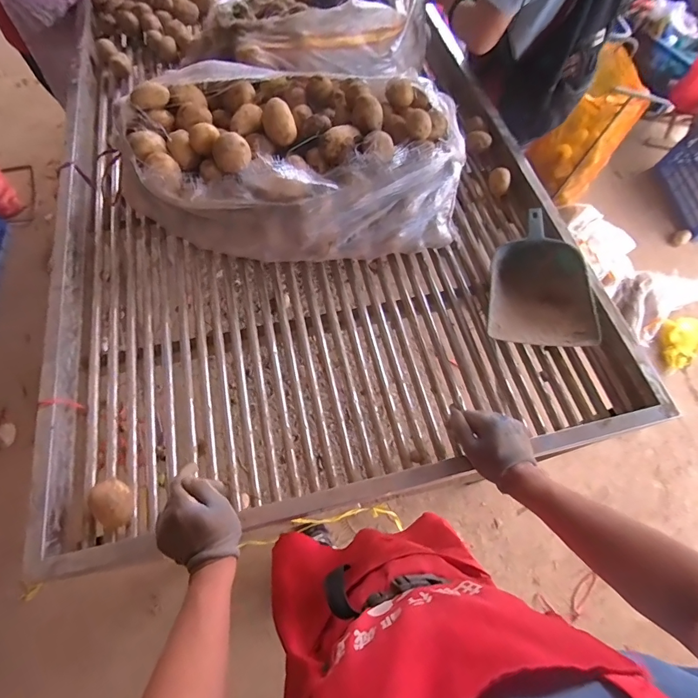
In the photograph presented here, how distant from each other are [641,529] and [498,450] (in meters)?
0.174

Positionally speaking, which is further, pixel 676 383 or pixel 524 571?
pixel 676 383

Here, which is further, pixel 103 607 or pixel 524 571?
pixel 524 571

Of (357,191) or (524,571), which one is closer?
(357,191)

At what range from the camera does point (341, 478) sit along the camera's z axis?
144.0cm

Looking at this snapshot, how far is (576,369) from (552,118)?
70.6 cm

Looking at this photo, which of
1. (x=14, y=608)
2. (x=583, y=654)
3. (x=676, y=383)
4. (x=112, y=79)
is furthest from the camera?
(x=676, y=383)

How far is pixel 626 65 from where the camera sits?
1.438 meters

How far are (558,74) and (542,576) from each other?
1.569 metres

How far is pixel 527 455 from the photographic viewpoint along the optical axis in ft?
1.862

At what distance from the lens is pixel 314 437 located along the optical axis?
4.852ft

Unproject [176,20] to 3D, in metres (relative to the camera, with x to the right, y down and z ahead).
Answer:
(-0.474, -0.902, 1.070)

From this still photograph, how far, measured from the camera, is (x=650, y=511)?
5.096ft

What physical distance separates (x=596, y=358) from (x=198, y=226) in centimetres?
79.8

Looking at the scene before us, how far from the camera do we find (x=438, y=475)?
580 mm

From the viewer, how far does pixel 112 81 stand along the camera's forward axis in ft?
3.349

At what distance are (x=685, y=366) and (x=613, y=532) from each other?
1.798m

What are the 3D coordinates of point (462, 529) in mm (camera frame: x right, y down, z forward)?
(403, 640, 1382)

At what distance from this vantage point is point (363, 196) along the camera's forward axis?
703 millimetres

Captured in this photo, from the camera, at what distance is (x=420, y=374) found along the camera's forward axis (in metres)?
0.713

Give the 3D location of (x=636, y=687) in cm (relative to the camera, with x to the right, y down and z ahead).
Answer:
(17.3, 20.3, 23.4)

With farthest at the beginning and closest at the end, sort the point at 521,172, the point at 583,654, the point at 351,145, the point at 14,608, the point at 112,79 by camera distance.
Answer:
1. the point at 14,608
2. the point at 112,79
3. the point at 521,172
4. the point at 351,145
5. the point at 583,654

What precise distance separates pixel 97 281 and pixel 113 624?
114.9 centimetres
